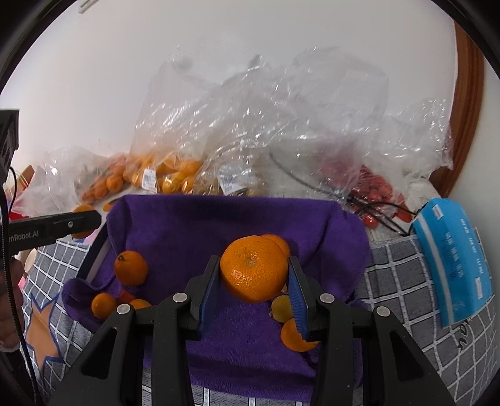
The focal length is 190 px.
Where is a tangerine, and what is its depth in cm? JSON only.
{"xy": [254, 273], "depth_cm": 9.7}
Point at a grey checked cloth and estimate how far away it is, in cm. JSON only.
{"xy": [400, 281], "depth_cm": 16.5}
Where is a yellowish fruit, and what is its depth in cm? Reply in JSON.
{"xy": [281, 308], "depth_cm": 15.6}
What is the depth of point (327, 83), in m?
0.255
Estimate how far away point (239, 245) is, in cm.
11.0
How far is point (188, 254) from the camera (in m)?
0.221
